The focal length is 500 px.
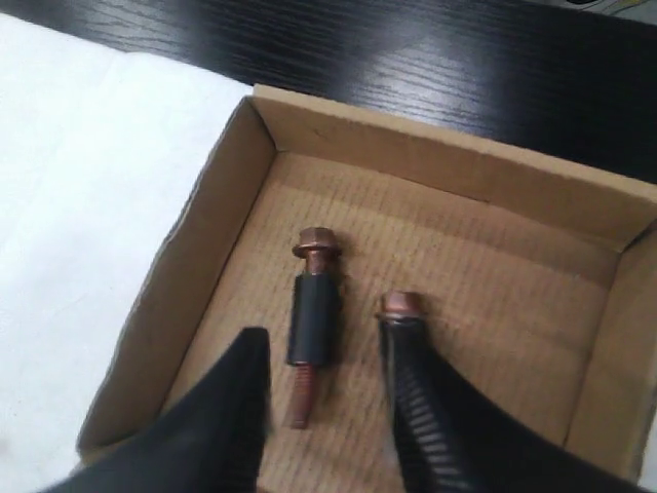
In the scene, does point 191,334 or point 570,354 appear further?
point 191,334

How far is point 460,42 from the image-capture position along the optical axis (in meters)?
0.233

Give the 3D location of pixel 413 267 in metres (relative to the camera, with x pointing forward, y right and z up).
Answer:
(0.205, 0.034, -0.018)

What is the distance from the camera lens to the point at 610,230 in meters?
0.179

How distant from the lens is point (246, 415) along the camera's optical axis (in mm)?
91

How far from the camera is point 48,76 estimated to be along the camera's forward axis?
28.2cm

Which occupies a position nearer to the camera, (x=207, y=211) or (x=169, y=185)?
(x=207, y=211)

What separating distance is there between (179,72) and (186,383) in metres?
0.154

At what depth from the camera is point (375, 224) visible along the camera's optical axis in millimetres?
214

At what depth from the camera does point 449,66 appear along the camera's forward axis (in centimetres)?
23.1

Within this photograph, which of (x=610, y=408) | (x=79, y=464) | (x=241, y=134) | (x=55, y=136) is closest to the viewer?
(x=610, y=408)

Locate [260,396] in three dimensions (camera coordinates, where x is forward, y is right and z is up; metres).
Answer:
(0.104, -0.014, -0.036)

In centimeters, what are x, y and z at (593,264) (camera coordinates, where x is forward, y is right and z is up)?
(18.9, 9.9, -1.6)

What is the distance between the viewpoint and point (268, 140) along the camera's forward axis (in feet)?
0.735

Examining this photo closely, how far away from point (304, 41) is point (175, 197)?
0.328 feet

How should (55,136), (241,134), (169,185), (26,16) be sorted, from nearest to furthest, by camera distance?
(241,134) < (169,185) < (55,136) < (26,16)

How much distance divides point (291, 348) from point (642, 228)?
129mm

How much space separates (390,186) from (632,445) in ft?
0.404

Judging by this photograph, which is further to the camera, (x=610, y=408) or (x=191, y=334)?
(x=191, y=334)

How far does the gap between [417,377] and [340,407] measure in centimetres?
11.3

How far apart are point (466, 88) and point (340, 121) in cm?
7.1

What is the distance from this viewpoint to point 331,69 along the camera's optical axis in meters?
0.244

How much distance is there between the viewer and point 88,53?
280mm
